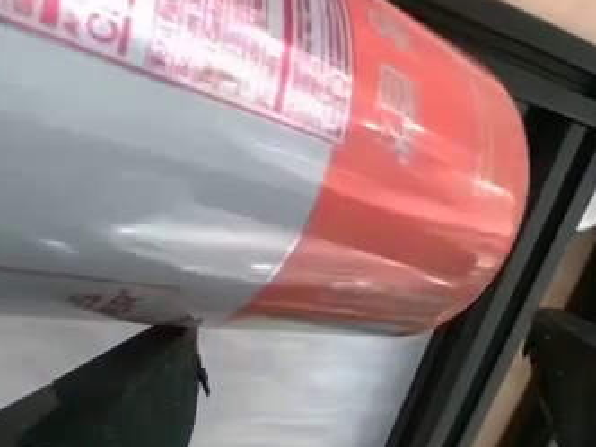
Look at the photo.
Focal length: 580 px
Please tell me the depth of the point at 29,374 as seen from the camera. Use a full sentence.
Answer: The camera sees the point at 29,374 at a depth of 165 millimeters.
please estimate depth for the point at 426,171
Use a full sentence.
Answer: The estimated depth of the point at 426,171 from the camera is 94 millimeters.
Depth check: is the point at 356,444 in front of the point at 284,113 from the camera's point of view? Answer yes or no.
Answer: No.
Tell me which of the point at 420,90 and the point at 568,101 sits nearer to the lens. Use a full sentence.
Answer: Comparing the point at 420,90 with the point at 568,101, the nearer to the camera is the point at 420,90.
